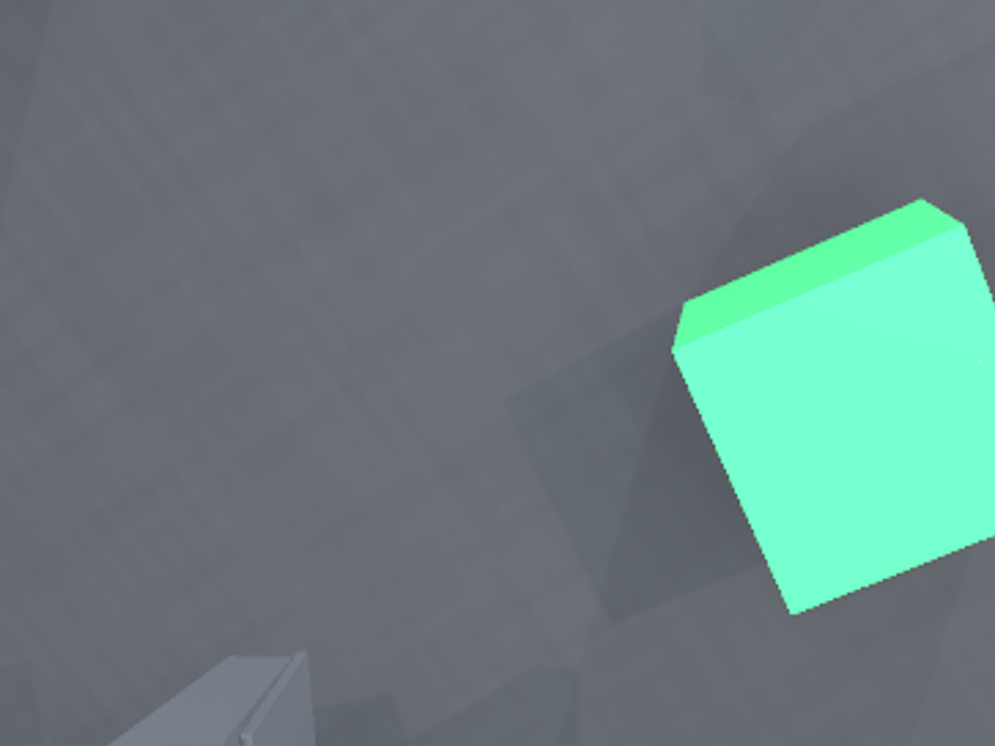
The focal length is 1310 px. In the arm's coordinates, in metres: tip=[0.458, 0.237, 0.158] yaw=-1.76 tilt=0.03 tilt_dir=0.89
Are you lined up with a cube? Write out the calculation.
Cube: at (867, 404)
Where the gripper would land: (714, 463)
Error right in the picture ~ 0.023 m
Error up in the picture ~ 0.022 m
Picture right, in the arm's axes = (cos(yaw), sin(yaw)) = (cos(-1.76), sin(-1.76)) = (-0.188, -0.982)
Picture up, in the arm's axes = (-sin(yaw), cos(yaw)) = (0.982, -0.188)
Move = error right * picture right + error up * picture up = 0.023 * (-0.188, -0.982) + 0.022 * (0.982, -0.188) = (0.017, -0.027) m
Target = tip + move = (0.458, 0.237) + (0.017, -0.027) = (0.475, 0.210) m
Distance to move = sqrt(0.017**2 + (-0.027)**2) = 0.032 m
Lined up (within 0.02 m)? 0.032 >= 0.02, so no
